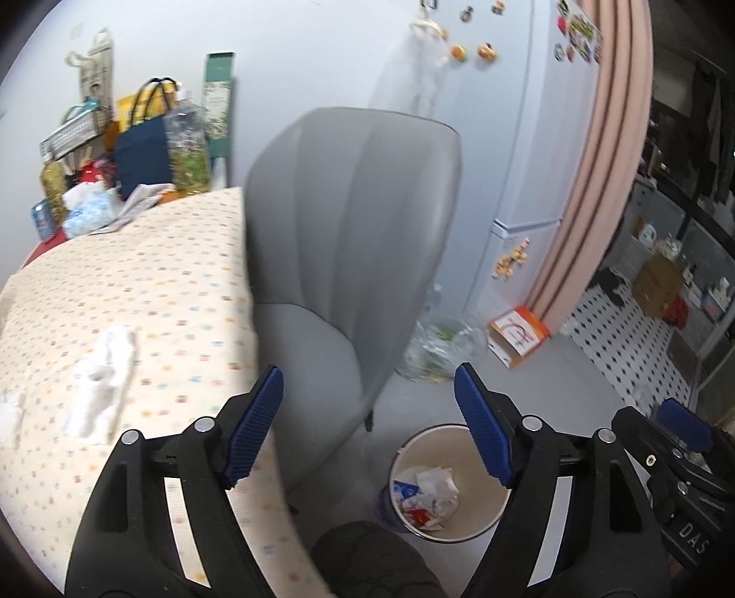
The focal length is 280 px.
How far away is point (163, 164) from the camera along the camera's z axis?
46.5cm

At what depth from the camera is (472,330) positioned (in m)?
0.861

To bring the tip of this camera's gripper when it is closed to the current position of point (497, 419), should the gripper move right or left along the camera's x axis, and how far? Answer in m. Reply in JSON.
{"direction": "right", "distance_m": 0.041}

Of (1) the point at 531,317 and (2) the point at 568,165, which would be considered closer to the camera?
(2) the point at 568,165

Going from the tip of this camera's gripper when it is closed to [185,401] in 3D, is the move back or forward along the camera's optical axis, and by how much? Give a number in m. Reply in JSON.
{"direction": "forward", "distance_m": 0.046}

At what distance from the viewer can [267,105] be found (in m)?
0.754

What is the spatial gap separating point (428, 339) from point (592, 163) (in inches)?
37.60

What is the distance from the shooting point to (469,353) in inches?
35.03

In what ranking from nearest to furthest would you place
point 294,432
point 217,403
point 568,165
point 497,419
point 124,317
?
point 497,419 → point 217,403 → point 124,317 → point 294,432 → point 568,165

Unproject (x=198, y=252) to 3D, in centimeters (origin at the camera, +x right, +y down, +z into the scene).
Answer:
(-22.4, -5.5, 32.6)

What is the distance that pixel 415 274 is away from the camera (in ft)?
1.222

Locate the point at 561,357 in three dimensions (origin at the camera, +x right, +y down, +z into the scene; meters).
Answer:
(0.961, 0.313, 1.132)

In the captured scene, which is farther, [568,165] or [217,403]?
[568,165]

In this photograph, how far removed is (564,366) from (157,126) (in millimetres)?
1727

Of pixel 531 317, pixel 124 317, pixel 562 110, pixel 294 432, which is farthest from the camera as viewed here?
pixel 531 317

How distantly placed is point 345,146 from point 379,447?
2.828 feet

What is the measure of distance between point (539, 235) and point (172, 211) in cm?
114.2

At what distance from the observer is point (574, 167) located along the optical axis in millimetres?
787

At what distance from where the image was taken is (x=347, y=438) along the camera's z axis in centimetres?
47.1

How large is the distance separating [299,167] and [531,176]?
2.155ft

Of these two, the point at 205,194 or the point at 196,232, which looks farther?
the point at 205,194

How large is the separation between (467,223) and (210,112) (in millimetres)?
931

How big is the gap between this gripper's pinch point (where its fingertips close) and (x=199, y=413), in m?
0.144

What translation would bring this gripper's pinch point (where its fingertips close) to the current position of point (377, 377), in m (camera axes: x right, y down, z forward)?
(0.019, 0.111, 0.353)

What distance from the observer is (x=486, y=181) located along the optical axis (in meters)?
0.791

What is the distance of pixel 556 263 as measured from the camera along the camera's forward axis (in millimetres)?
1053

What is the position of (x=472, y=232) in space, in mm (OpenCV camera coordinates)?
(366, -213, 920)
